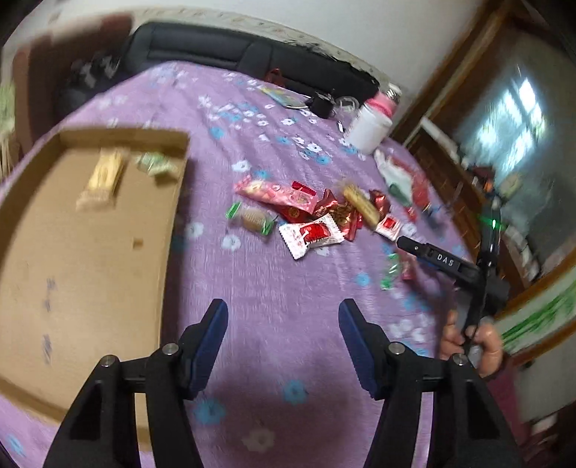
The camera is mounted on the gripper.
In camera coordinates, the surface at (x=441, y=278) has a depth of 35.1cm.
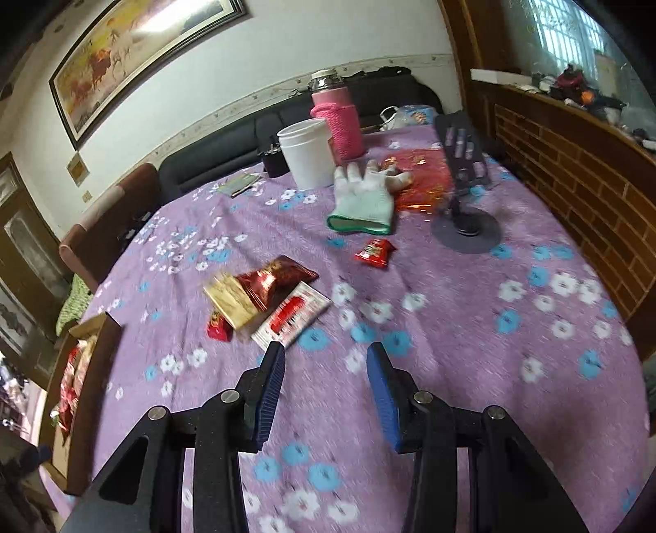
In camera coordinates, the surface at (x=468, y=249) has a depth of 22.3cm.
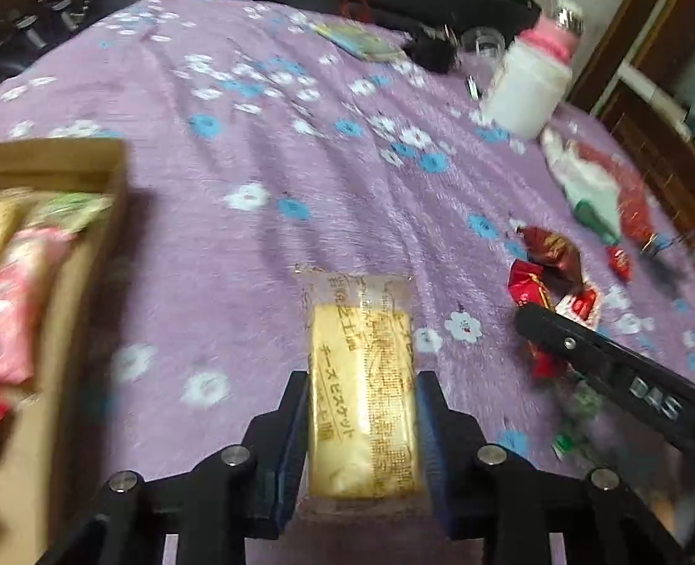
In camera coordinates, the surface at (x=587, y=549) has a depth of 4.9cm.
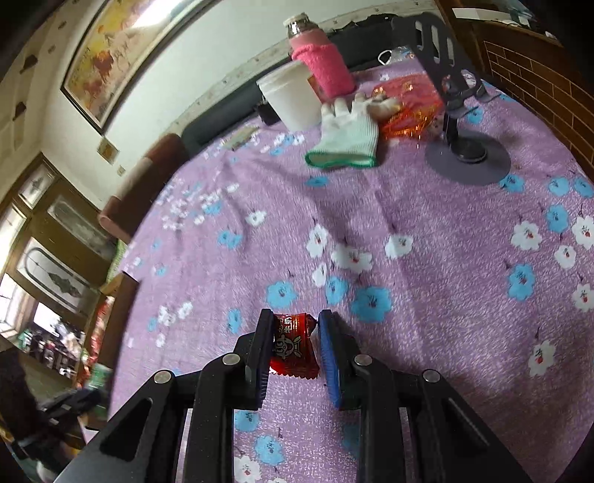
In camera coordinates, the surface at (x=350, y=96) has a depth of 29.8cm.
